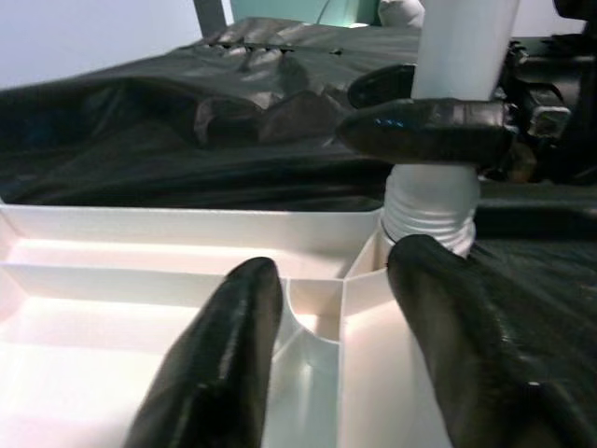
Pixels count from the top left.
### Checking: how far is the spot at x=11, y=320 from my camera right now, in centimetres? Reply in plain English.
The spot at x=11, y=320 lies at roughly 26.2 cm from the camera.

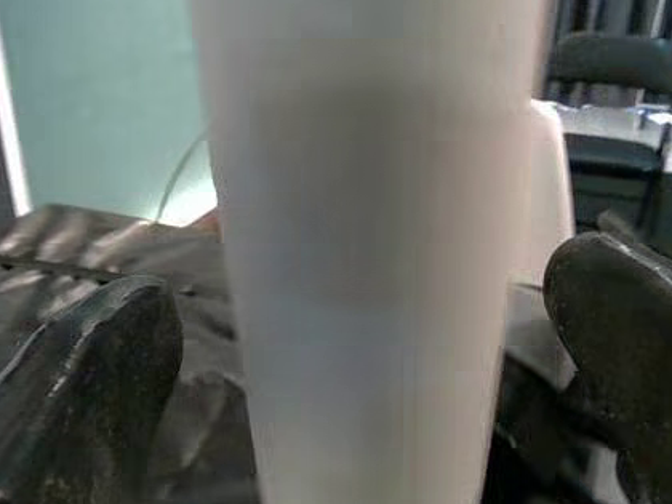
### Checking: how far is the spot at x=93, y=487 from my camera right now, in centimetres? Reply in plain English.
The spot at x=93, y=487 lies at roughly 7.1 cm from the camera.

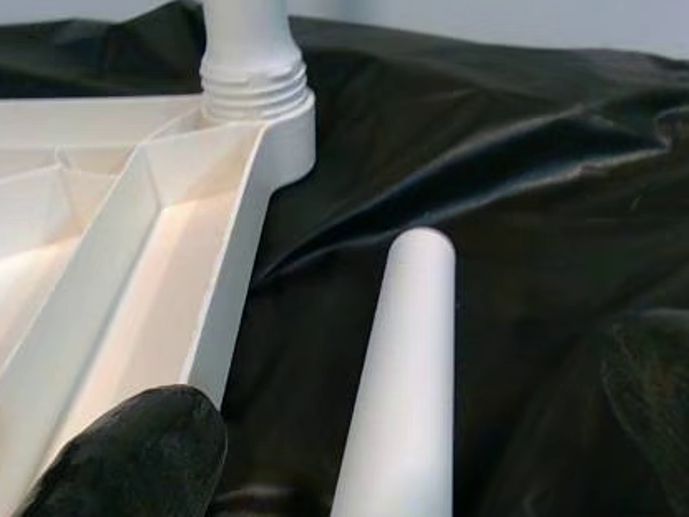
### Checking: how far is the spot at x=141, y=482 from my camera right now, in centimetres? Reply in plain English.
The spot at x=141, y=482 lies at roughly 7.4 cm from the camera.

